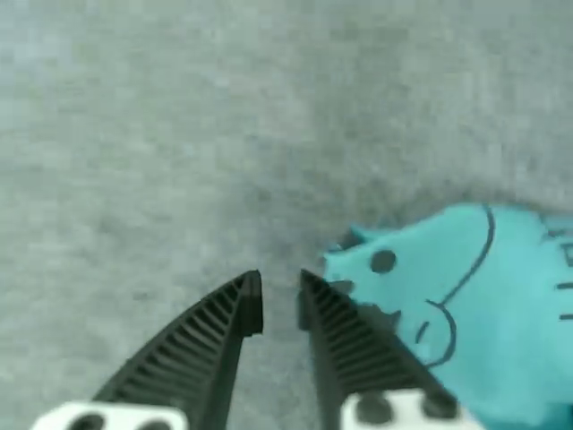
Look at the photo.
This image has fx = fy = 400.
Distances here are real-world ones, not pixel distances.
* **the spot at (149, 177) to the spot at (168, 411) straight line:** 128mm
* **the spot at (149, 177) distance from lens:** 183mm
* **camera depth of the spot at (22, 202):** 174mm
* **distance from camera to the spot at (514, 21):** 221mm
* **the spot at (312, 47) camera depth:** 201mm
